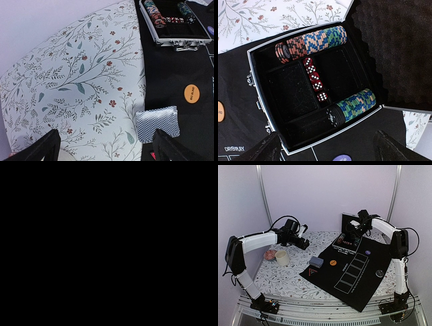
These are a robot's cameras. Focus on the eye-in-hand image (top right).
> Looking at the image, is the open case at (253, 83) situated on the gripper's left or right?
left
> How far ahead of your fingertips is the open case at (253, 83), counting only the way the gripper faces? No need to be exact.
about 9 centimeters
